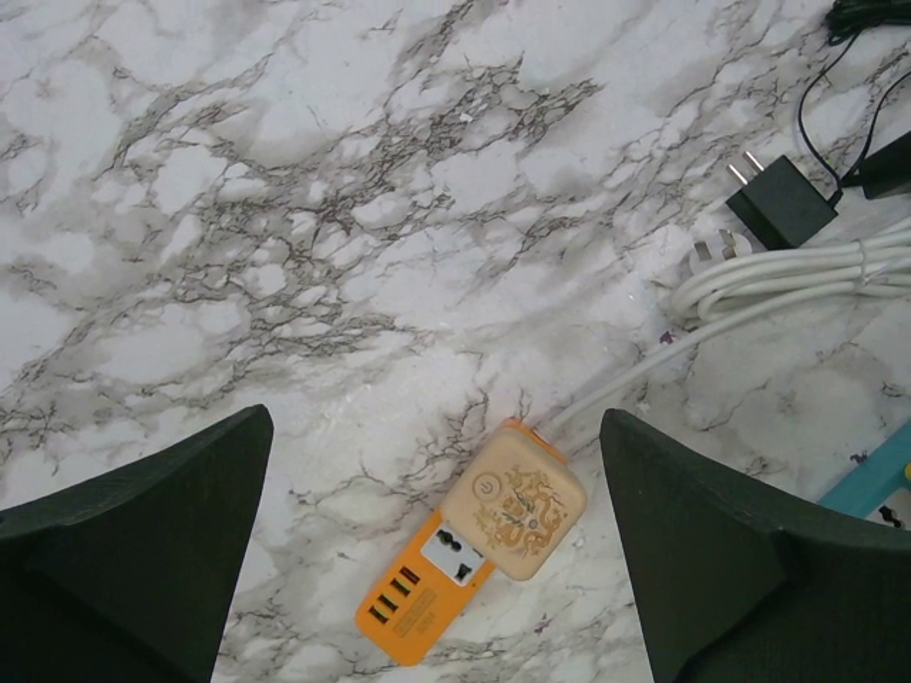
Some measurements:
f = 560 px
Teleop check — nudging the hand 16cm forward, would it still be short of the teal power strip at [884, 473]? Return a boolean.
false
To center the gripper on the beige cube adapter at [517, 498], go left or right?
Right for the beige cube adapter at [517, 498].
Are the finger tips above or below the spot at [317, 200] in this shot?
In the shot, the finger tips are below the spot at [317, 200].
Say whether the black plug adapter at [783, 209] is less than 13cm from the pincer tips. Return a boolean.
false
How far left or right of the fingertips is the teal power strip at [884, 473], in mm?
250mm right, roughly.
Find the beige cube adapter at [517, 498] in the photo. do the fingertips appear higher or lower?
In the photo, the fingertips appear higher than the beige cube adapter at [517, 498].
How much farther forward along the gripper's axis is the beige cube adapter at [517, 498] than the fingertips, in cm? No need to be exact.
Looks like 4cm.
